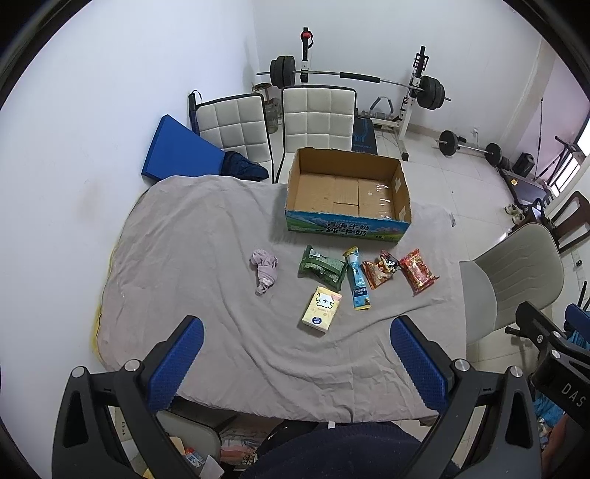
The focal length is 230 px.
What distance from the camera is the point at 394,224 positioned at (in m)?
0.53

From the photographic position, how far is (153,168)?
2.324 feet

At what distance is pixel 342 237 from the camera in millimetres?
614

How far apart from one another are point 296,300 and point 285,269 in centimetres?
8.7

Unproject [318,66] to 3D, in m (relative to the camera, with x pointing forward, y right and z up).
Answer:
(1.566, 0.197, 1.665)

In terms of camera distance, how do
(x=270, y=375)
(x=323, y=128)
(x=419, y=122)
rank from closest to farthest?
1. (x=270, y=375)
2. (x=323, y=128)
3. (x=419, y=122)

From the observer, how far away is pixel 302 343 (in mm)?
486

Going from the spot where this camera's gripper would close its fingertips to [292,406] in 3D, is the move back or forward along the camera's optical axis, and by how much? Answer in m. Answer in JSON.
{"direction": "forward", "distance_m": 0.284}

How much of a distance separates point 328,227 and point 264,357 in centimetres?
35.6

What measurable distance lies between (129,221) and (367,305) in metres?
0.81

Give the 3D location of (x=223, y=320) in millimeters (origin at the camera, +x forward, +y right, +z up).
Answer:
(513, -178, -172)

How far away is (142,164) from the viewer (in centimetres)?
68.1

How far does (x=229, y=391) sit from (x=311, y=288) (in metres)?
0.32

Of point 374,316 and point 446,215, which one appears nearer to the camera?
point 374,316

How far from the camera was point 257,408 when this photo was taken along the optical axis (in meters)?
0.41

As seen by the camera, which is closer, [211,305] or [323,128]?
[211,305]

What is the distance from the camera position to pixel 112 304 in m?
0.51

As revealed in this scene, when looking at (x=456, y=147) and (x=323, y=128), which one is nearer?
(x=323, y=128)

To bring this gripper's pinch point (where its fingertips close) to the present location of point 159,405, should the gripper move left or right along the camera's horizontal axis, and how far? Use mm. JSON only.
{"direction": "left", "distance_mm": 56}

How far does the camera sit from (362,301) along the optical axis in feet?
1.72

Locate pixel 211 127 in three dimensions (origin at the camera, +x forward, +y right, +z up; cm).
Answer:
(99.0, -44.3, 63.2)

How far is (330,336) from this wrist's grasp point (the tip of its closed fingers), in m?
0.41

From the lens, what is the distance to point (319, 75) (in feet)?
5.25

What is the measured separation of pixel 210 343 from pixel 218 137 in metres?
1.02

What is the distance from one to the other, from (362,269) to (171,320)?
520 millimetres

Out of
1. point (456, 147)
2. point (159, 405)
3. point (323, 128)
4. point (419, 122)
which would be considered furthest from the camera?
point (419, 122)

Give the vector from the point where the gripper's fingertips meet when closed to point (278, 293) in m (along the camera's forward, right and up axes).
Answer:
(0.414, -0.045, -0.073)
